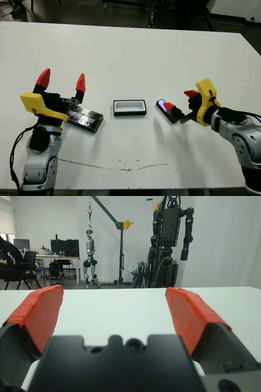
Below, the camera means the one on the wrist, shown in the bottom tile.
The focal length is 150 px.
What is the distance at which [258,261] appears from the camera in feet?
10.301

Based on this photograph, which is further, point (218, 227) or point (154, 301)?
point (218, 227)

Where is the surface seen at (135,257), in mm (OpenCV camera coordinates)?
(125, -886, 3692)

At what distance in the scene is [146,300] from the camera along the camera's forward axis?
1.843 feet

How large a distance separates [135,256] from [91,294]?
3237 millimetres

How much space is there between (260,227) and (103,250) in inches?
125.31

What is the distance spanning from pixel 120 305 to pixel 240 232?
3499 mm

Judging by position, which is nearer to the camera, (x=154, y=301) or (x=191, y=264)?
(x=154, y=301)

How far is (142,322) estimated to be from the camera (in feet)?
1.242

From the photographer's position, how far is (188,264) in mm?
3111

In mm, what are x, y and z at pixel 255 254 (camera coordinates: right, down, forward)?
(2494, -781, 3177)

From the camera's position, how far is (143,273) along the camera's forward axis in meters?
3.717

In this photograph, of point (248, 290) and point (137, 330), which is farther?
point (248, 290)

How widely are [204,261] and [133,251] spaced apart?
154.6cm

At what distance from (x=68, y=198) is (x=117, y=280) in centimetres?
243.7

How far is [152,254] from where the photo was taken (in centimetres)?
321.4

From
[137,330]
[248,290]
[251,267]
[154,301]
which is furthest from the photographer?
[251,267]

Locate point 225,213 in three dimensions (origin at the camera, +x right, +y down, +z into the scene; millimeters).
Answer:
(1711, -1448, 2891)

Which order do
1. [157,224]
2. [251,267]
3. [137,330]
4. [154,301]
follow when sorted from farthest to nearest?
[251,267], [157,224], [154,301], [137,330]

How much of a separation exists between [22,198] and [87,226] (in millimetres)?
2053

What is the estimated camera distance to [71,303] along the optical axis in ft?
1.554

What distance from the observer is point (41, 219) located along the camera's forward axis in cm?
378.8

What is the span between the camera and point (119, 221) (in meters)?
3.403
